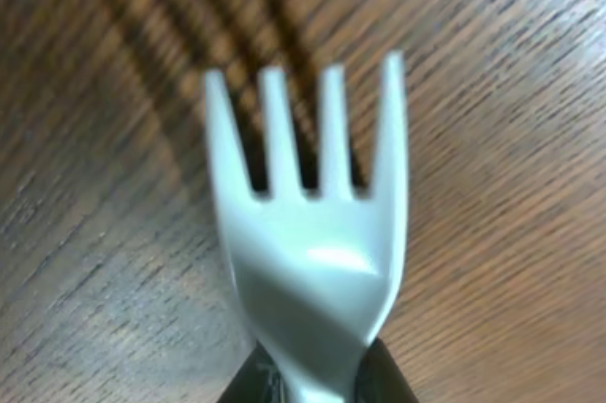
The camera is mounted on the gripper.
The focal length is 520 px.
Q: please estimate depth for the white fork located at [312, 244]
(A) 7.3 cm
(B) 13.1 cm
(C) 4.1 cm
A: A
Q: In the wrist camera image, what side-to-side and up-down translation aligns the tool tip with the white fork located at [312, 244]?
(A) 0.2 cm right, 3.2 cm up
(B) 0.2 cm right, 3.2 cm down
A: A
